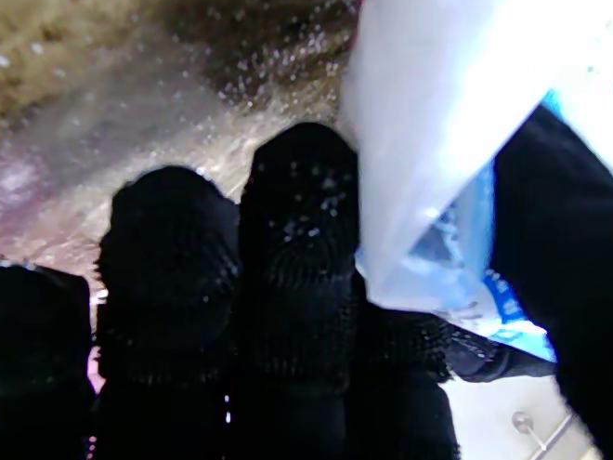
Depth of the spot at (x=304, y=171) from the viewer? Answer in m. approximately 0.078 meters
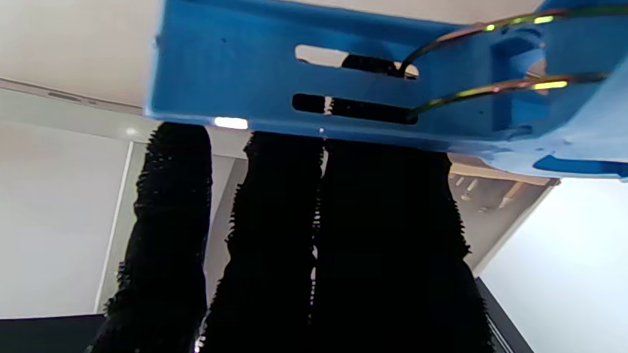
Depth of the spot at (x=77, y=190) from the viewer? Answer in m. approximately 0.702 meters
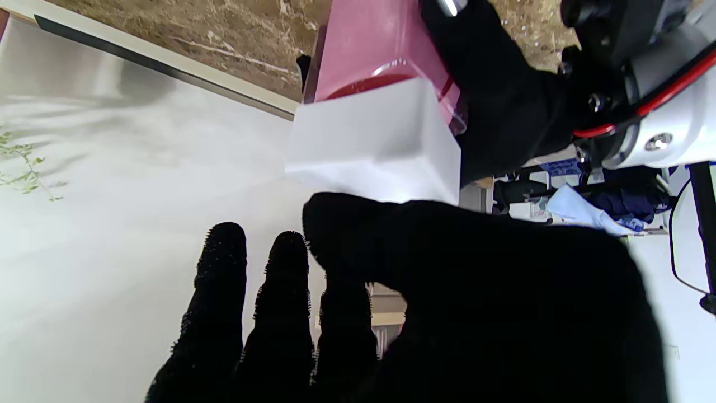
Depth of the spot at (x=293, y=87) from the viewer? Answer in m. approximately 0.549 meters
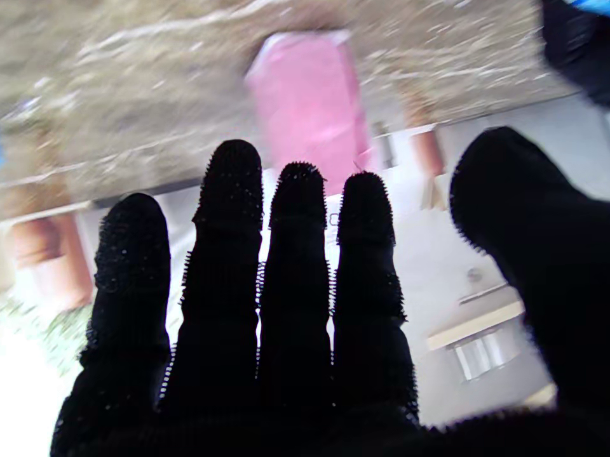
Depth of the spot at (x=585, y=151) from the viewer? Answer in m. approximately 0.884 meters
